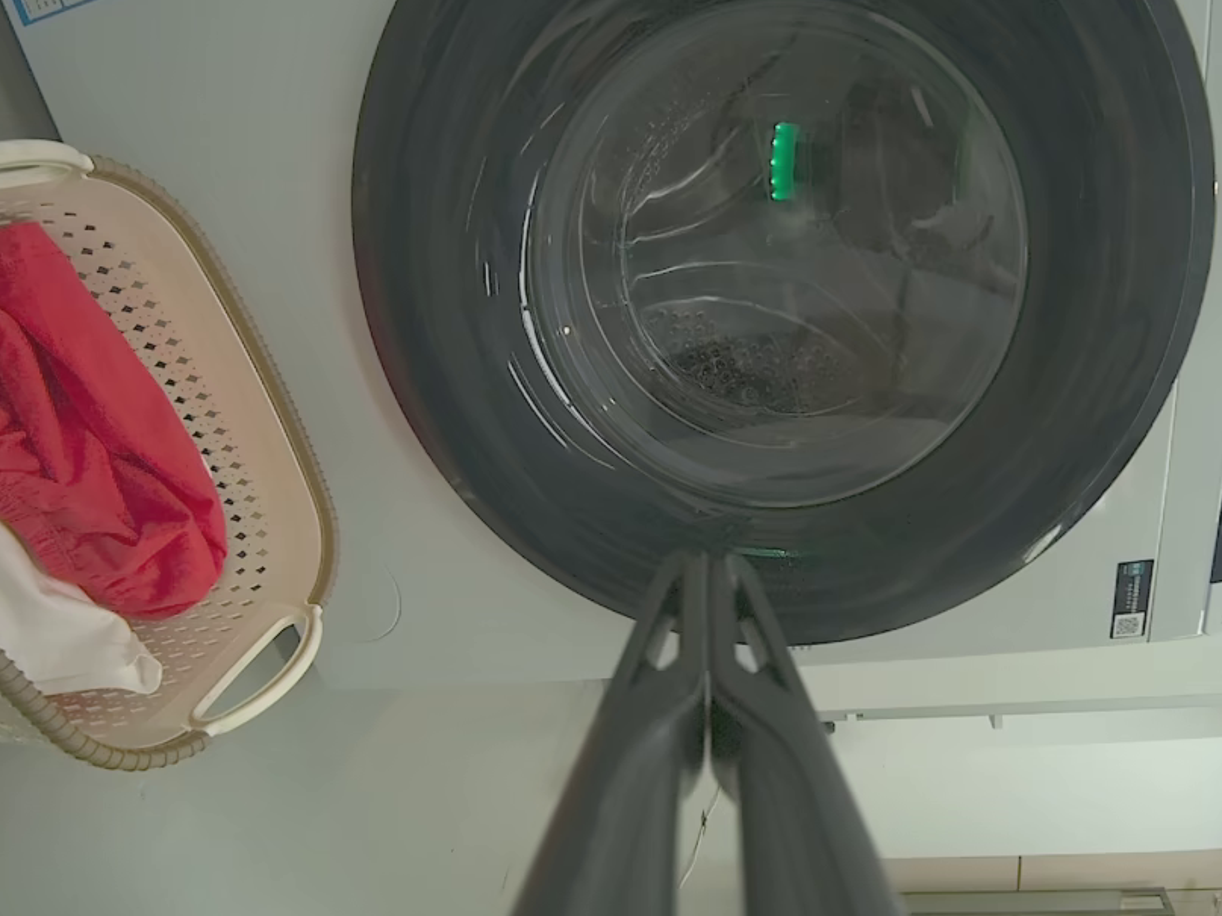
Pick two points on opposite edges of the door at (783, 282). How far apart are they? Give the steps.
True size ~ 44.2 cm
Endpoints: (361, 282), (1201, 282)
Size in pixels = 1201 - 361 = 840 px
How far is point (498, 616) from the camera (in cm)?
55.8
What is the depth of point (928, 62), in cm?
39.8
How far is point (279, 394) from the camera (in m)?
0.45
